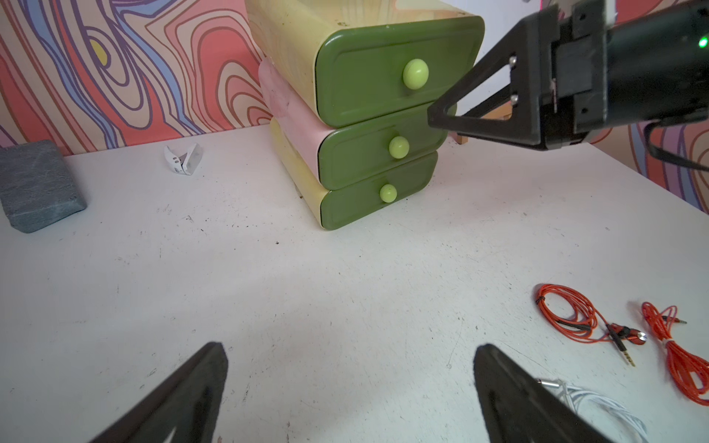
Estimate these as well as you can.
- What's the lateral misalignment of the green drawer located at 360,88 relative to the jaws?
- 0.004 meters to the right
- The gripper tips — how far from the round knob located at 417,68?
- 0.231 meters
- how much do i slide the jaws over and up or down so they're lined up on the top drawer located at 341,48
- 0.011 meters to the left and 0.111 meters up
- How far up or down in the gripper frame must the TCP shift to be aligned with the green drawer located at 360,88?
- 0.084 meters up
